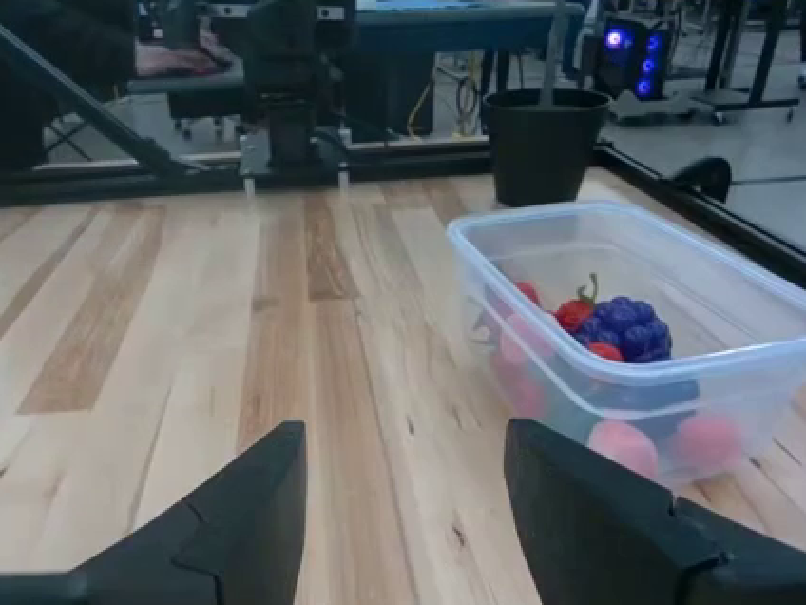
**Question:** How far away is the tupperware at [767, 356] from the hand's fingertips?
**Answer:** 191 millimeters

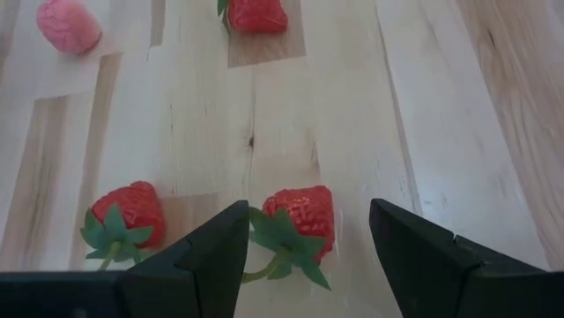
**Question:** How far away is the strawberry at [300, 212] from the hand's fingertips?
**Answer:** 4 millimeters

